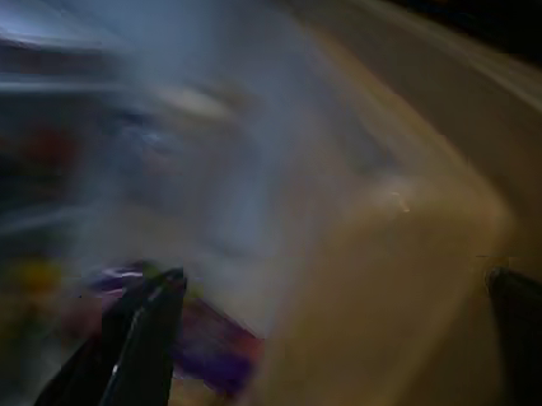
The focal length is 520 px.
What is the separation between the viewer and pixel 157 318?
9.6 cm

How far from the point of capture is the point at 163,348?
0.099m

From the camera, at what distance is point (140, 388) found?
0.084 meters

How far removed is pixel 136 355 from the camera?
0.083 m

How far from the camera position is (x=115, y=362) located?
0.258 ft

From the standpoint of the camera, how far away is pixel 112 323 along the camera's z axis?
0.289 feet

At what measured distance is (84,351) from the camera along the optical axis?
0.083 metres
